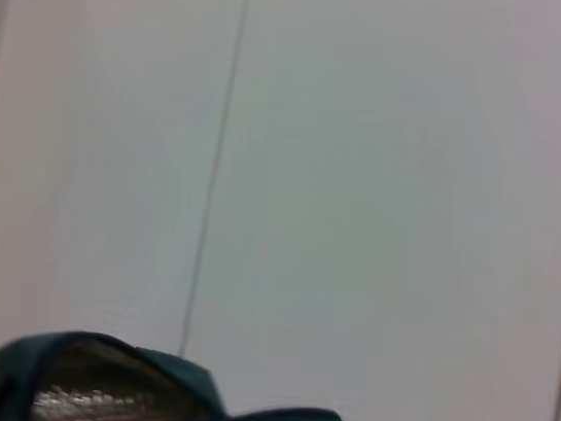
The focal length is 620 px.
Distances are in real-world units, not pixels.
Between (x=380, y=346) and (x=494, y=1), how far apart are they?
244mm

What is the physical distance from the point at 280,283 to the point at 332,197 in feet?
0.278

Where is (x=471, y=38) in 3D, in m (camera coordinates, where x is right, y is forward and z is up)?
(0.128, 0.420, 0.115)

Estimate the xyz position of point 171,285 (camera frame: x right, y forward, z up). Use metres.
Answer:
(-0.105, 0.598, -0.072)

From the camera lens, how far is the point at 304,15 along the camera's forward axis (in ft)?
1.730

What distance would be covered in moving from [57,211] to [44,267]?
0.225 ft

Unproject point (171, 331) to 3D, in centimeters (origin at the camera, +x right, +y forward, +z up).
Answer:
(-10.3, 58.9, -11.5)

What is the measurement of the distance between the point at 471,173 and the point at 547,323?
104 millimetres

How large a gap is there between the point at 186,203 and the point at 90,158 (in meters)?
0.175

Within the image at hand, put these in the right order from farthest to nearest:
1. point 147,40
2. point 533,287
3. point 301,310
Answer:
1. point 147,40
2. point 301,310
3. point 533,287

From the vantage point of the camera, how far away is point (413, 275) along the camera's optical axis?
43.0 cm

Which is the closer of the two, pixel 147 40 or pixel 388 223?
pixel 388 223

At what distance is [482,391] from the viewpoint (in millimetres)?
393

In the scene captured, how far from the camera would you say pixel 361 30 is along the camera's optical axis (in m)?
0.481

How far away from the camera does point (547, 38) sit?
15.29 inches

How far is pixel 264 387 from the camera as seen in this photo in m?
0.506

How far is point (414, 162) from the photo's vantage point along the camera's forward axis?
439 millimetres

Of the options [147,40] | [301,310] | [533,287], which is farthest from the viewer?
[147,40]

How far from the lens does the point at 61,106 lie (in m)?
0.757

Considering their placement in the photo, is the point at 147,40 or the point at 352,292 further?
the point at 147,40

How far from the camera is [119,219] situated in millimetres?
668

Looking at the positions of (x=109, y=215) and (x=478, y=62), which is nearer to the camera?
(x=478, y=62)

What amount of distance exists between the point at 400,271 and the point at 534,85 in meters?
0.147
